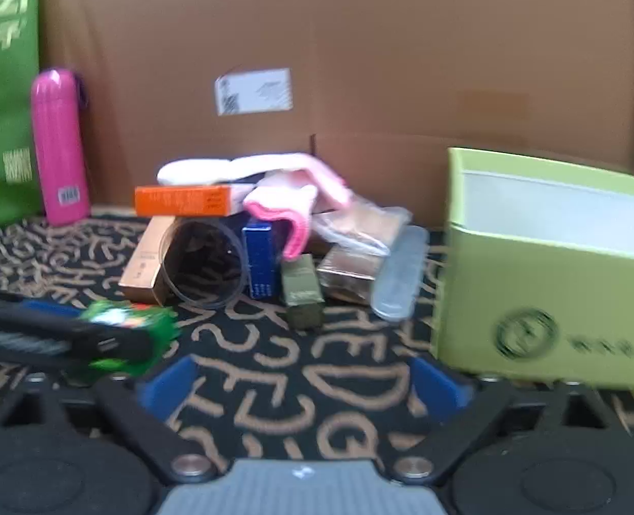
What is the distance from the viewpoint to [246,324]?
0.243 m

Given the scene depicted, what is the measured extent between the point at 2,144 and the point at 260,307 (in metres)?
0.449

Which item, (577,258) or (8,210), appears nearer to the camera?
(577,258)

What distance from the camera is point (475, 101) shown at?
1.007ft

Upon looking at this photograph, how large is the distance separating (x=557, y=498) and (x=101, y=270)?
36.0 centimetres

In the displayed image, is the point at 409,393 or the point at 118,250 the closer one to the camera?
the point at 409,393

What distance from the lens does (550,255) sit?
14.8 centimetres

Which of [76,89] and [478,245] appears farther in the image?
[76,89]

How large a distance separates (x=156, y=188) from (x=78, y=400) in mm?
183

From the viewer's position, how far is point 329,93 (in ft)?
1.110

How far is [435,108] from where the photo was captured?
321mm

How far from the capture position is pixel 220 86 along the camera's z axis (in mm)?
360

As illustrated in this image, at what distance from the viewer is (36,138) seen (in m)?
0.369

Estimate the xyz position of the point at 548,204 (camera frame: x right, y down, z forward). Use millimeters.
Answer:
(198, -45, 277)

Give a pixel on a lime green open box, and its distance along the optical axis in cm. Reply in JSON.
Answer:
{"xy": [571, 279], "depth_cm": 14.9}

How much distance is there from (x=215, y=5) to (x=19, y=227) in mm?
400

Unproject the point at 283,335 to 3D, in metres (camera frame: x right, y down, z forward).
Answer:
(-0.021, 0.049, 0.234)

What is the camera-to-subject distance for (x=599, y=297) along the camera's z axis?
5.79 inches
